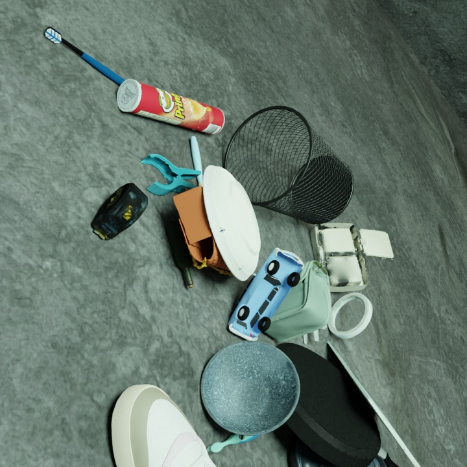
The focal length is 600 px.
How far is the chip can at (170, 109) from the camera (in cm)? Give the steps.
Edges: (116, 92), (222, 127)
Actual size across the line of sight ≈ 19.1 cm
Apparent size = √((222 − 116)² + (127 − 92)²) = 112 px
Distance = focal length × actual size ÷ apparent size = 600 × 19.1 ÷ 112 = 102.3 cm
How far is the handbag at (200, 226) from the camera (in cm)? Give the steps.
Edges: (196, 186), (226, 274)
Actual size across the line of sight ≈ 14.4 cm
Apparent size = √((226 − 196)² + (274 − 186)²) = 93 px
Distance = focal length × actual size ÷ apparent size = 600 × 14.4 ÷ 93 = 92.9 cm
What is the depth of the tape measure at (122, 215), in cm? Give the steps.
Edges: (96, 234), (141, 190)
Actual size across the line of sight ≈ 8.6 cm
Apparent size = √((141 − 96)² + (234 − 190)²) = 63 px
Distance = focal length × actual size ÷ apparent size = 600 × 8.6 ÷ 63 = 81.9 cm
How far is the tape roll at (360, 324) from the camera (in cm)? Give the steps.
Edges: (349, 293), (349, 338)
Actual size across the line of sight ≈ 8.7 cm
Apparent size = 338 − 293 = 45 px
Distance = focal length × actual size ÷ apparent size = 600 × 8.7 ÷ 45 = 116.0 cm
